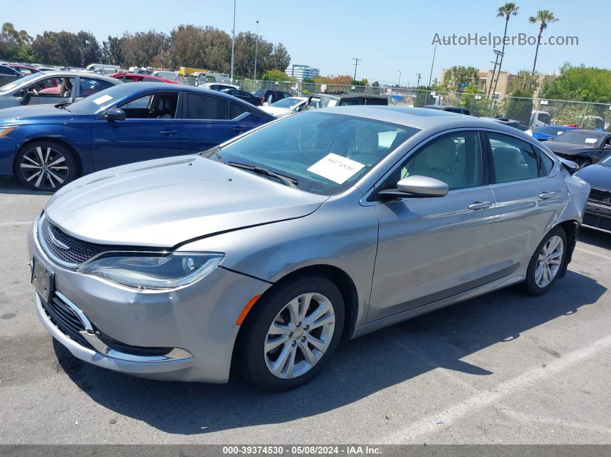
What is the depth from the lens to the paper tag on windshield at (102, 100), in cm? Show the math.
Edge pixels: (94, 103), (111, 96)
Physical span across the line of sight: about 25.6 cm
Span in the image = sqrt((111 - 94)^2 + (103 - 96)^2) = 18 px
Focal length: about 500 px
Distance = focal length * physical span / span in the image = 500 * 25.6 / 18 = 711.1 cm
